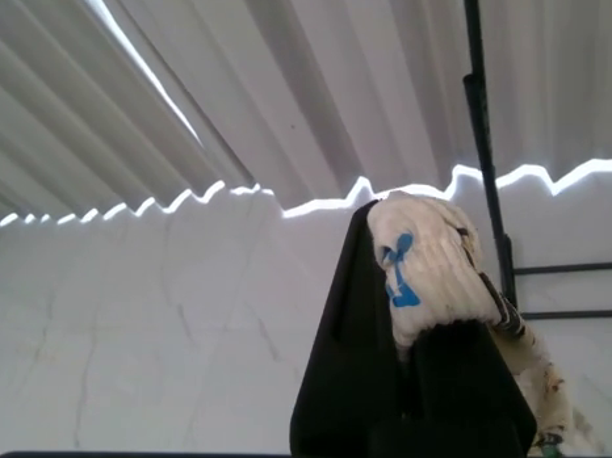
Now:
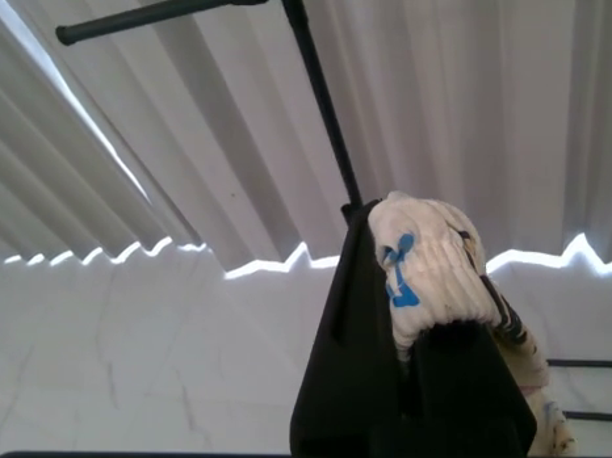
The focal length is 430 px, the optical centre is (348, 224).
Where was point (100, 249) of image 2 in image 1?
[152, 200]
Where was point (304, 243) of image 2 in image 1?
[363, 177]
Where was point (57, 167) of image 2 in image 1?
[104, 113]
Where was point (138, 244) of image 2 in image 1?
[189, 191]
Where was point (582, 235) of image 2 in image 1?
out of view
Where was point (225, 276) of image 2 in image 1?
[283, 215]
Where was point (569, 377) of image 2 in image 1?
out of view
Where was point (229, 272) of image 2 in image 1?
[287, 210]
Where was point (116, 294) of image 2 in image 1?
[175, 242]
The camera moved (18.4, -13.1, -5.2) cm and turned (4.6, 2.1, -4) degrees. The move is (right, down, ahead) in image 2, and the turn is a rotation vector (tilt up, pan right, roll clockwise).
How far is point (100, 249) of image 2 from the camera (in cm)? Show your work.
Same point in image 1: (152, 200)
Lens distortion: small
Without the rotation = (152, 200) rotated by (-4.6, -2.1, 4) degrees = (134, 220)
Disparity in x = 134 − 100 = 34 px
Pixels from centre = 134 − 348 = -214 px
Depth = (focal length × move right − pixels from centre × move ahead) ÷ disparity = (430 × 18.4 − (-214) × (-5.2)) ÷ 34 = (7912 − 1112.8) ÷ 34 = 6799.2 ÷ 34 = 200.0 cm
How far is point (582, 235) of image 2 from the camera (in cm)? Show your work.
Same point in image 1: out of view, so can't triangulate
Depth ≈ 136.1 cm
